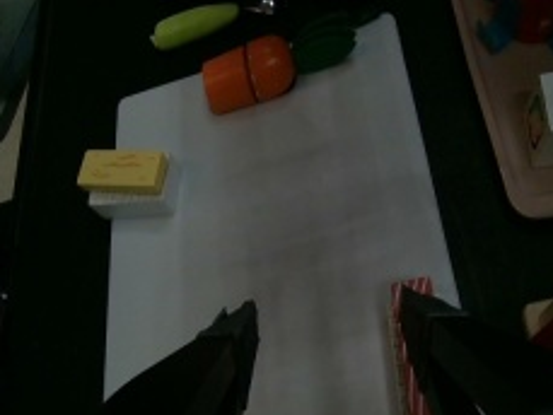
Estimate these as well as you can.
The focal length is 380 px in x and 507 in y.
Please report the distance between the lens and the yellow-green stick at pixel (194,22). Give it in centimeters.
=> 35.4
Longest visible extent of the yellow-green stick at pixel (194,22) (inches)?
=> 3.4
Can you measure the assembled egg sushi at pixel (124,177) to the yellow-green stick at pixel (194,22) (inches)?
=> 5.5
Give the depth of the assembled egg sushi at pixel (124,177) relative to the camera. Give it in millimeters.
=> 293
